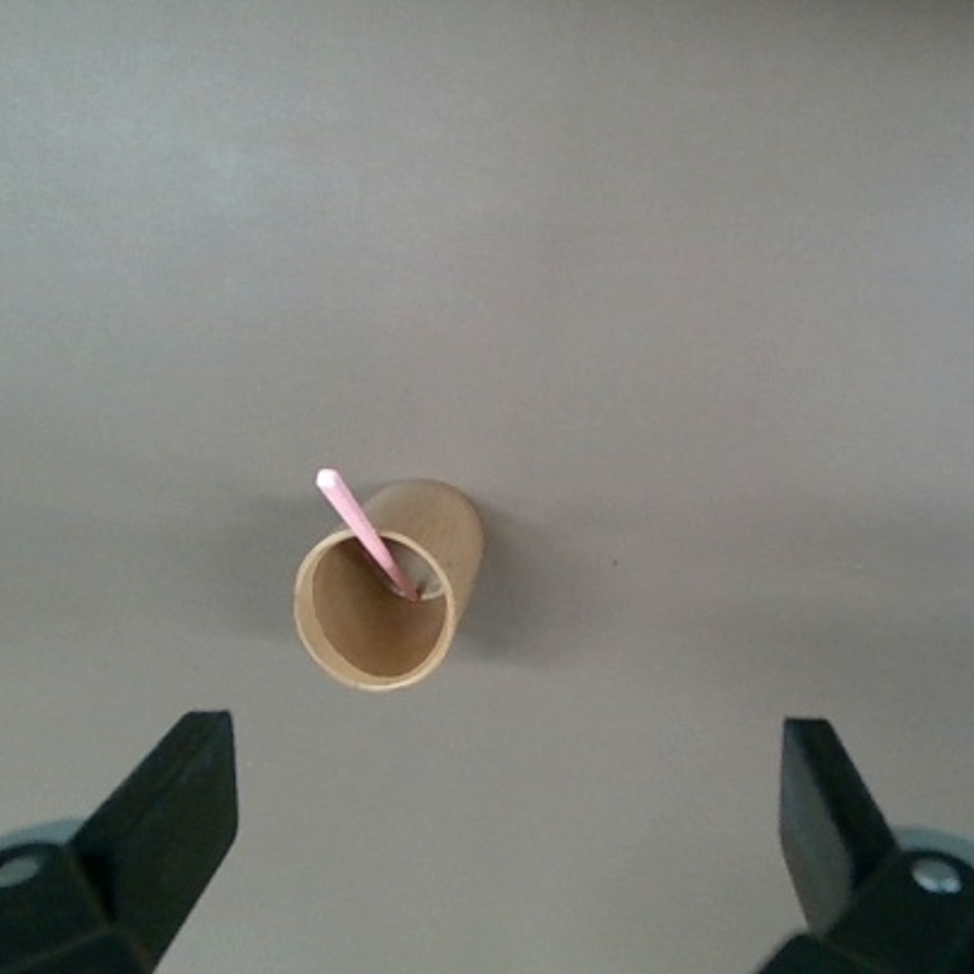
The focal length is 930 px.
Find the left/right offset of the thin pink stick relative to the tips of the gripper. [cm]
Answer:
It comes to 9.5 cm left.
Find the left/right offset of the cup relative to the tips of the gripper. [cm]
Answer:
It comes to 9.2 cm left.
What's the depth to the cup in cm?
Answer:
Roughly 48.5 cm from the viewpoint.
